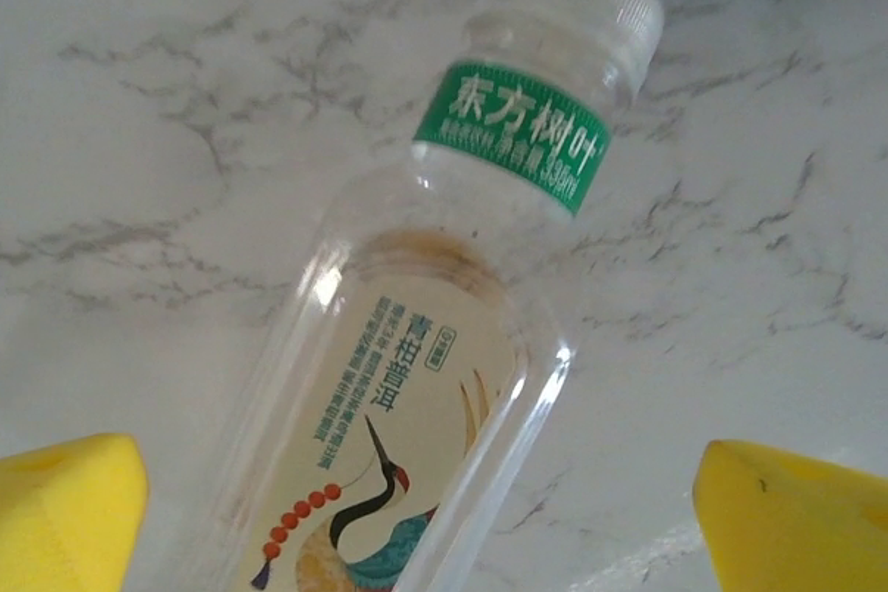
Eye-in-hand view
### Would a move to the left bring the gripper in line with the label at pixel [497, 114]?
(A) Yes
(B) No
(B) No

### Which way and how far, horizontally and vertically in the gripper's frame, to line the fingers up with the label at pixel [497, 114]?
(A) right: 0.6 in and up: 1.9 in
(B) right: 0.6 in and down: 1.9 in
(A) right: 0.6 in and up: 1.9 in

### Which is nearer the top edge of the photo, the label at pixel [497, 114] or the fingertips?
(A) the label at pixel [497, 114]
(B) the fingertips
(A) the label at pixel [497, 114]

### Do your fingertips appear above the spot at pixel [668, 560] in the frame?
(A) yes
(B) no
(A) yes

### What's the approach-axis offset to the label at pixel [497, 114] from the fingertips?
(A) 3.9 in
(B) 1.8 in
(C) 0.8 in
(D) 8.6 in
(B) 1.8 in

